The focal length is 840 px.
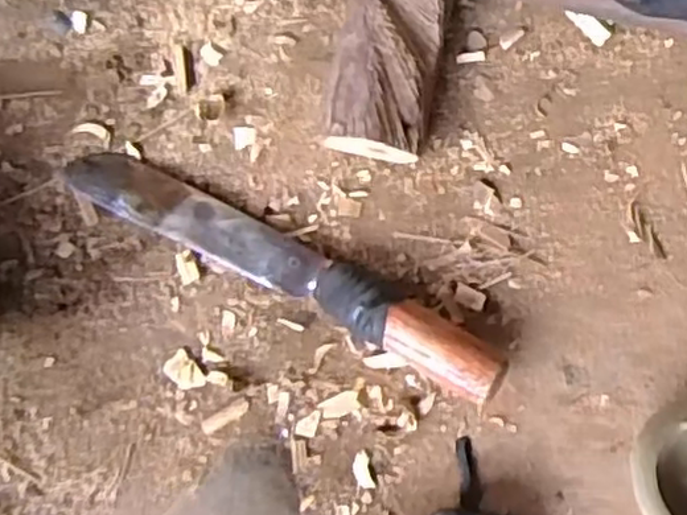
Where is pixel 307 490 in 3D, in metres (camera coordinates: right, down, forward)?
(-0.019, 0.149, 0.579)

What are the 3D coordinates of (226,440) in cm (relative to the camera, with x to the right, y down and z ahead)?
(-7.1, 11.8, 59.4)

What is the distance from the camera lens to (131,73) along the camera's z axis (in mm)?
649

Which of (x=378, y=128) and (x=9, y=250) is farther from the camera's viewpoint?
(x=9, y=250)

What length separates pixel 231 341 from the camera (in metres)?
0.608

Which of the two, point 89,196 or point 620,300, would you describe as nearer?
point 620,300

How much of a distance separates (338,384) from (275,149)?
0.172 metres

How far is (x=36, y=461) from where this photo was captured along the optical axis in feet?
2.080

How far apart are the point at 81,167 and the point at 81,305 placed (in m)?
0.098

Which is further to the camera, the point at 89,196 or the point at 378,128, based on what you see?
the point at 89,196

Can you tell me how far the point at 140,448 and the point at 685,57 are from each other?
46.0 cm

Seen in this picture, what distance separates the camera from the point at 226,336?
23.98 inches

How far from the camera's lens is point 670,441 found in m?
0.495

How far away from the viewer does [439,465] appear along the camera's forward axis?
0.570m

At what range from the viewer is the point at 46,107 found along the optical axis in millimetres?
659

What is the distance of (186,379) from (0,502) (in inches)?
5.71

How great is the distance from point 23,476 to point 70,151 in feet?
0.732

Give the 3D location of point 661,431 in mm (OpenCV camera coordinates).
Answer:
(194, 107, 497)

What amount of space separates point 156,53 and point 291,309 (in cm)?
21.4

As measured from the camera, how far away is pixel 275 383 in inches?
23.42

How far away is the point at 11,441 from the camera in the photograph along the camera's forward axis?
0.639 metres
